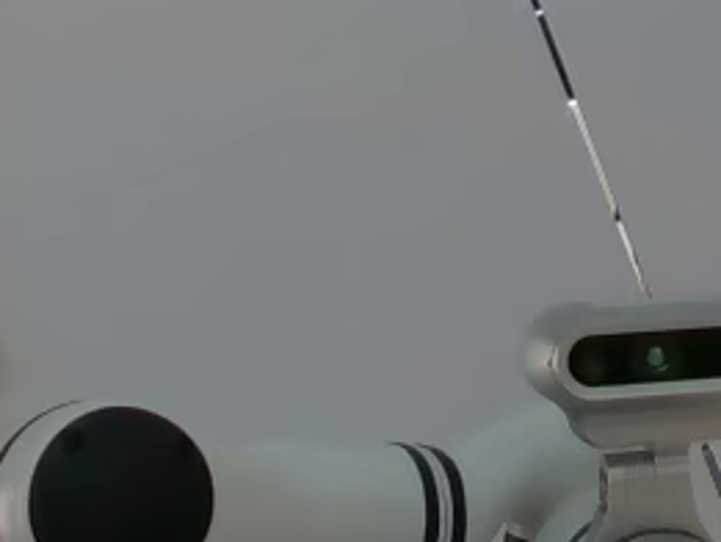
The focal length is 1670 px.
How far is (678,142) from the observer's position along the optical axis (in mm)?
918

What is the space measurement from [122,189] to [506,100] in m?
0.216

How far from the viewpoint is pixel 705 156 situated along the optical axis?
91.7cm

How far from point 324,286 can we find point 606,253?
0.157m

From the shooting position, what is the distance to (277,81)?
0.923 m

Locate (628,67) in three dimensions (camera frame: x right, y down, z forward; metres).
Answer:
(0.149, -0.113, 0.920)

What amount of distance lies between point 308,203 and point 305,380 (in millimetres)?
97

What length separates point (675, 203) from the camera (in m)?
0.918

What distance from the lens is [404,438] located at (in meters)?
0.918

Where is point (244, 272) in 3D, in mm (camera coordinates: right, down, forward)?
(-63, 1, 922)

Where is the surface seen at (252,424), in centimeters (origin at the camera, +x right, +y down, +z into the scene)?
(-5.8, 8.4, 92.2)

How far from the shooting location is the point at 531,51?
918 millimetres

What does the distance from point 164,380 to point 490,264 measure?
188 millimetres

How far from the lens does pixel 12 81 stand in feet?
3.043

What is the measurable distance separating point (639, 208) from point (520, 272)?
7.5cm

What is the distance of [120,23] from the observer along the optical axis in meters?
0.925

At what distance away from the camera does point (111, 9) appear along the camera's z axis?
926mm

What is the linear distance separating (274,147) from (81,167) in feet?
0.345
